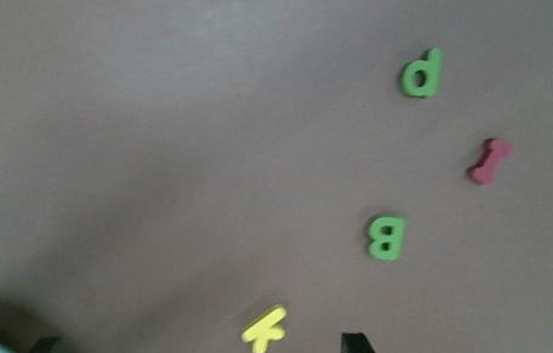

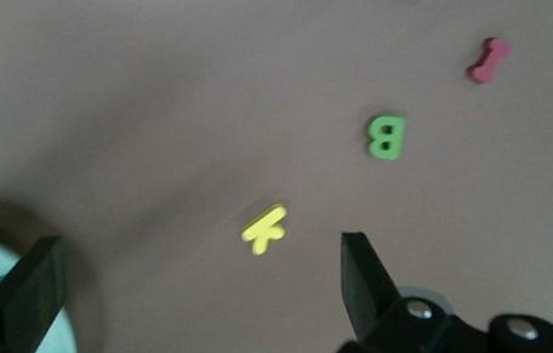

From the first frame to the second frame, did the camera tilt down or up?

Down

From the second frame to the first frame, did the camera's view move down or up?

Up

